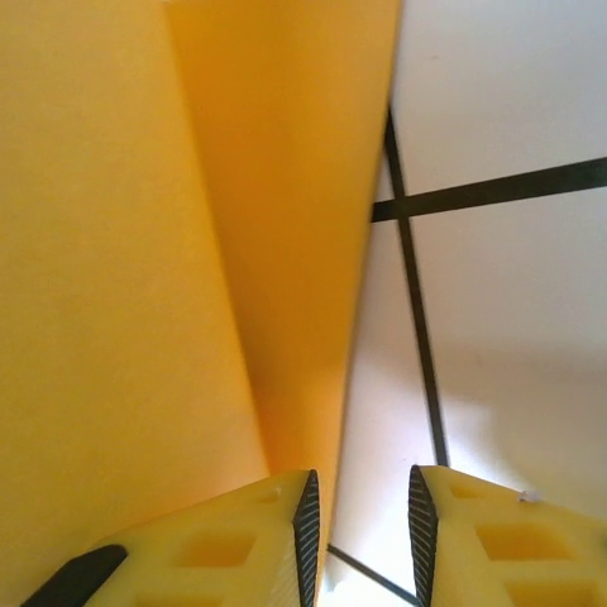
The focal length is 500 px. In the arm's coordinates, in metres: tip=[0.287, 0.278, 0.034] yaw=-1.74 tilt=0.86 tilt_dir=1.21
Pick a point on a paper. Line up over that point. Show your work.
Paper: pixel (139, 253)
Where the gripper would land: (444, 445)
Error right in the picture ~ -0.034 m
Error up in the picture ~ 0.044 m
Picture right, in the arm's axes = (cos(yaw), sin(yaw)) = (cos(-1.74), sin(-1.74)) = (-0.168, -0.986)
Picture up, in the arm's axes = (-sin(yaw), cos(yaw)) = (0.986, -0.168)
Move = error right * picture right + error up * picture up = -0.034 * (-0.168, -0.986) + 0.044 * (0.986, -0.168) = (0.049, 0.026) m
Target = tip + move = (0.287, 0.278) + (0.049, 0.026) = (0.336, 0.304) m
Length of the move = sqrt(0.049**2 + 0.026**2) = 0.055 m
Already lined up (within 0.02 m)? 0.055 >= 0.02, so no
